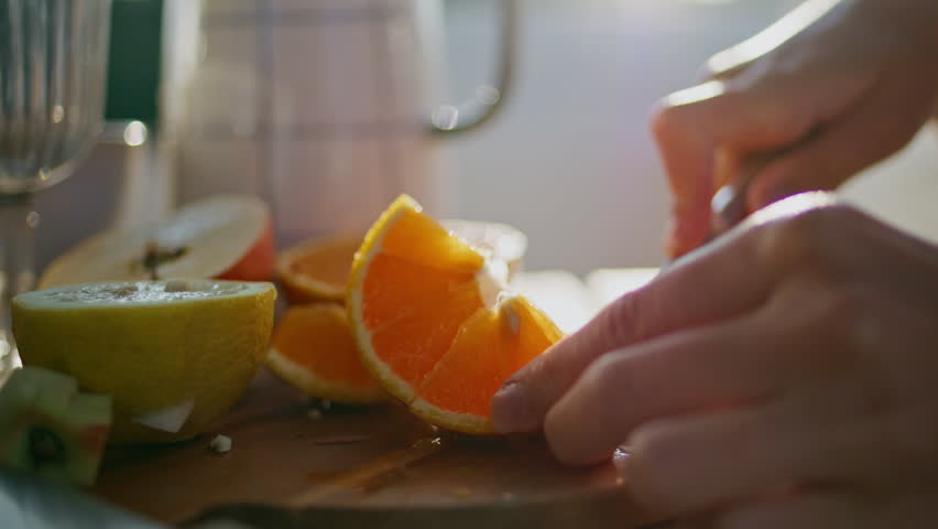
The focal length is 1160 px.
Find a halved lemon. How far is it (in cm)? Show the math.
Location: (151, 346)
Endpoints: (14, 335), (263, 355)
Size in pixels = sqrt((263 - 14)^2 + (355 - 335)^2) = 250 px
Actual size ≈ 5.9 cm
Distance = focal length * actual size / size in pixels = 1160 * 5.9 / 250 = 27.4 cm
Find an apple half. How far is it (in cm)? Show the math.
Location: (178, 246)
Endpoints: (42, 274), (271, 230)
Size in pixels = sqrt((271 - 42)^2 + (274 - 230)^2) = 233 px
Actual size ≈ 7.5 cm
Distance = focal length * actual size / size in pixels = 1160 * 7.5 / 233 = 37.3 cm
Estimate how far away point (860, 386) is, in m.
0.224
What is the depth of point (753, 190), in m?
0.378
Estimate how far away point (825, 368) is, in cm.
22.7
